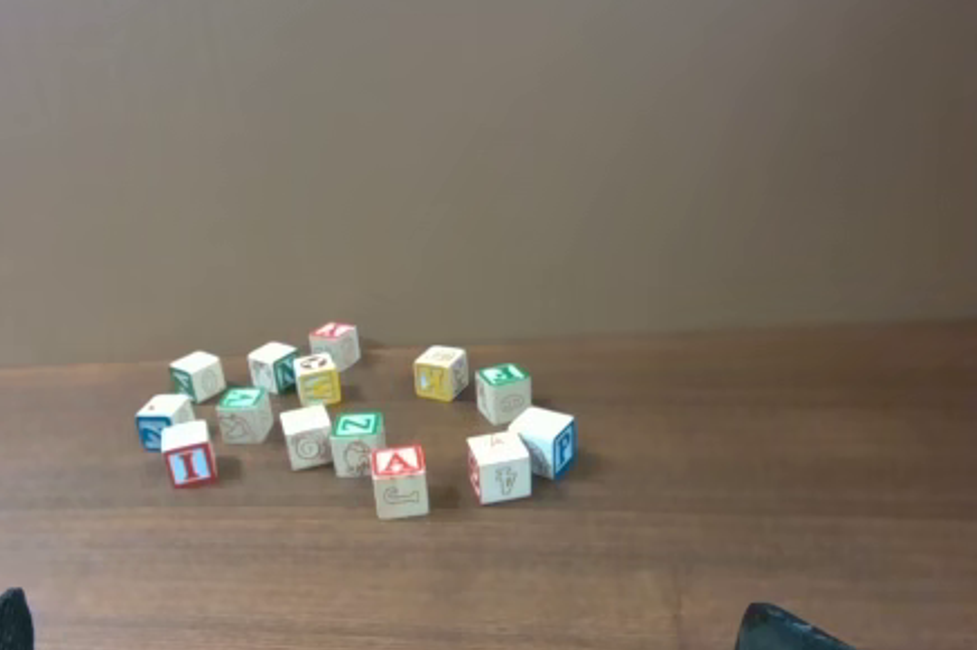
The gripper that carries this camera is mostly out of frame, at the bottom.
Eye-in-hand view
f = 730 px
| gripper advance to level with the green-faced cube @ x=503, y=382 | 37.7 cm |
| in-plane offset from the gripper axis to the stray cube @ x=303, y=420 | left 5.4 cm / down 15.8 cm |
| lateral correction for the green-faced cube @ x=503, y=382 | right |
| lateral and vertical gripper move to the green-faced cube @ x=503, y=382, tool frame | right 7.9 cm / down 14.2 cm |
